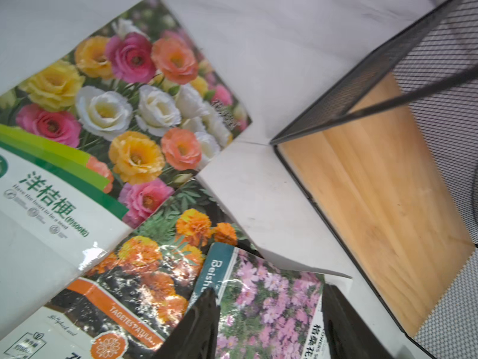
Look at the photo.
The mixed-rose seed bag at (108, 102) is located fourteen centimetres from the end effector's fingertips.
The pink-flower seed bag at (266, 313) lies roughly ten centimetres from the fingertips.
